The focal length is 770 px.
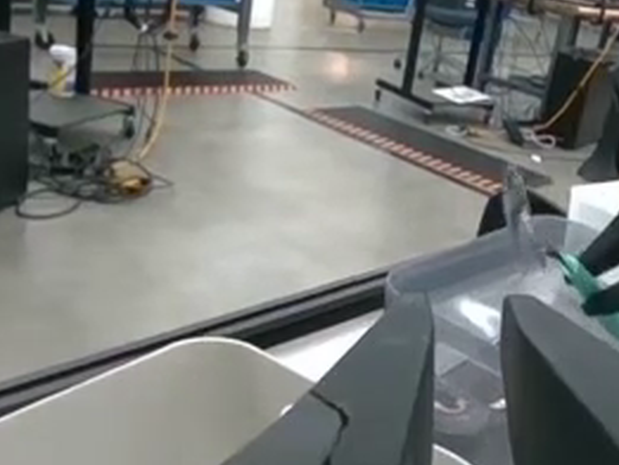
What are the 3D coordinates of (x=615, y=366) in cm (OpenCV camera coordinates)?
(3.2, 1.4, 7.8)

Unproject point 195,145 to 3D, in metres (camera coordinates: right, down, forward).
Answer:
(-0.503, -0.395, 3.547)

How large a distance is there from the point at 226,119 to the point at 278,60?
1.519 metres

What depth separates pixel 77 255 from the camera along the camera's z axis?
2441mm

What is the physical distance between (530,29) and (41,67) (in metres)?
3.140

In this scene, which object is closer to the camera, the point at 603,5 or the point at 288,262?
the point at 288,262

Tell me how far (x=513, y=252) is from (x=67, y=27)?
13.026 feet

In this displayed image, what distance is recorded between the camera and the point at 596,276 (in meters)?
0.385

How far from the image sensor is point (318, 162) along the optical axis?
358.7 cm

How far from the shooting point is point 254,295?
7.690 ft

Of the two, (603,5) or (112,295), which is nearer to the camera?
(112,295)

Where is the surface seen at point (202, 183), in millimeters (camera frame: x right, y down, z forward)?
(-418, -198, 3152)

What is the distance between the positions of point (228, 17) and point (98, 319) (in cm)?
392.1

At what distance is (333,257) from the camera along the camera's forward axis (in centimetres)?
266.9

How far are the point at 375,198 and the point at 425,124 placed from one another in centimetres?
141.7

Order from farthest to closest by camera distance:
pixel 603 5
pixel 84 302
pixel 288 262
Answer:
pixel 603 5
pixel 288 262
pixel 84 302

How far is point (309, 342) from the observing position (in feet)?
1.519

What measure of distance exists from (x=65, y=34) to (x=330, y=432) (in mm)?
4210

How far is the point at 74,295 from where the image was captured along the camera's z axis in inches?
87.06

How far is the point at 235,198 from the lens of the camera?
303.8 centimetres

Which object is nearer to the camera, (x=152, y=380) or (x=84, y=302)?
(x=152, y=380)

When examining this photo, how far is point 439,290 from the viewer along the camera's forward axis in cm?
40.3

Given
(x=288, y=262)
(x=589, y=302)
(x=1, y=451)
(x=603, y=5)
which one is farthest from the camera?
(x=603, y=5)
